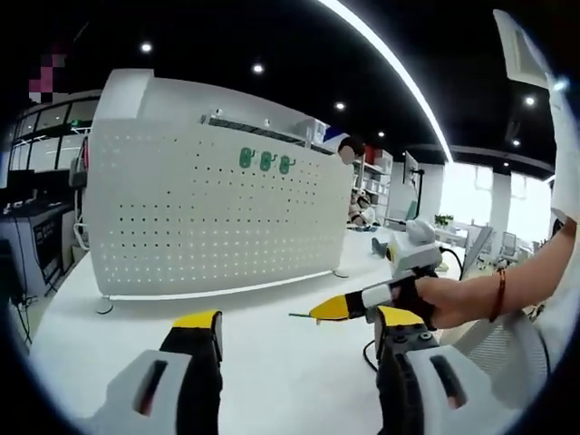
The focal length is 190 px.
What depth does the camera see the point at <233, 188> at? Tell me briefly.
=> Close to 38.5 centimeters.
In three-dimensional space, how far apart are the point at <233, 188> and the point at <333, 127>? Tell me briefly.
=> Somewhere around 407.2 centimeters.
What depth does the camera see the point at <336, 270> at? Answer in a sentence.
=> The point at <336, 270> sits about 65.3 centimeters away.
